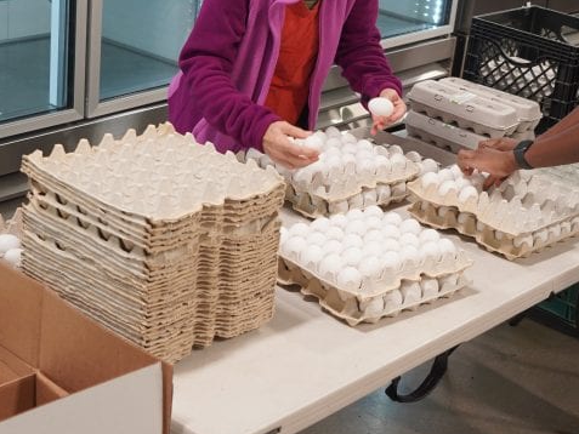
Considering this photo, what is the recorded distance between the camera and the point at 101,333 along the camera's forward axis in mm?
1608

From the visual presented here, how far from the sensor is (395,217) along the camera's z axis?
2329mm

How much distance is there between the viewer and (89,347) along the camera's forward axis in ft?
5.39

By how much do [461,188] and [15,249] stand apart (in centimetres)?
98

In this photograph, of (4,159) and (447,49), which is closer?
(4,159)

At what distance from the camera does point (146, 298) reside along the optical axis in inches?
68.6

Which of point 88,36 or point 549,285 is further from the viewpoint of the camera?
point 88,36

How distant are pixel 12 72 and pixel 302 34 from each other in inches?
63.6

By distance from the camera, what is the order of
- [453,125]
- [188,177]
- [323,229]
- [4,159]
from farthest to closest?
[4,159] > [453,125] > [323,229] > [188,177]

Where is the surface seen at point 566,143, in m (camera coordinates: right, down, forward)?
(0.58, -0.15, 2.40)

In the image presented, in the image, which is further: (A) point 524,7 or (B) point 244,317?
(A) point 524,7

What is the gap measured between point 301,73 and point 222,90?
0.41 meters

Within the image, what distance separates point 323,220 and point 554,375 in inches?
69.9

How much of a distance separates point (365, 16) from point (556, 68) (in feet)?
1.86

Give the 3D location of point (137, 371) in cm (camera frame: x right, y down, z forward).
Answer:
(-20, 20, 148)

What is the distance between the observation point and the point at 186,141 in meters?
2.10

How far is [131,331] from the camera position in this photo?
5.85ft

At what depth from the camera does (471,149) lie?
278cm

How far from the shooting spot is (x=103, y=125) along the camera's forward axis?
379 cm

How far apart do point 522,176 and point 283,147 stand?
653 millimetres

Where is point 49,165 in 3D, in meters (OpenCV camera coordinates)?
(-0.40, -0.09, 1.90)

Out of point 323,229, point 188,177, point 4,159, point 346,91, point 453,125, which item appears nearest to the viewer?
point 188,177

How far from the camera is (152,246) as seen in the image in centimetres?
171
